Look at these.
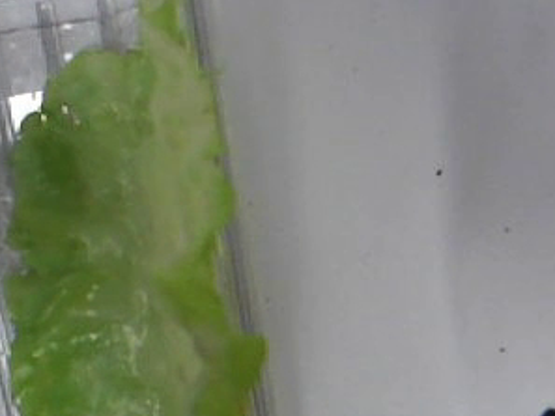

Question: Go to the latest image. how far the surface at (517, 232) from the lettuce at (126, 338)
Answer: 8 cm

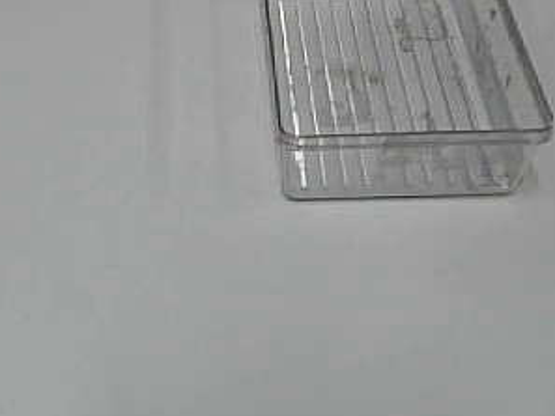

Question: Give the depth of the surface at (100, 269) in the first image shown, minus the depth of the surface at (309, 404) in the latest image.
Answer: -23 cm

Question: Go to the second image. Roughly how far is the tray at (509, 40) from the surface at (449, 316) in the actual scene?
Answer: 16 cm

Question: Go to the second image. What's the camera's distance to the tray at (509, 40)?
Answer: 50 cm

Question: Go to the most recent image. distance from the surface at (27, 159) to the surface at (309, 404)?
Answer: 20 cm

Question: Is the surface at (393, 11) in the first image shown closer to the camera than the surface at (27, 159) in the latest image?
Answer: yes

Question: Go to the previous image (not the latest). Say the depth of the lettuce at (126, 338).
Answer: 17 cm

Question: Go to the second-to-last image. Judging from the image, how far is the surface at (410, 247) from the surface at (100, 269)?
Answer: 6 cm

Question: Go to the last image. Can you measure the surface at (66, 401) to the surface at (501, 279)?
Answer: 21 cm

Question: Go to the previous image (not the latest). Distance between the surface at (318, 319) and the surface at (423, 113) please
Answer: 5 cm

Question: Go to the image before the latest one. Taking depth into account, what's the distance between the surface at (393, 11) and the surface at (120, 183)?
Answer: 6 cm

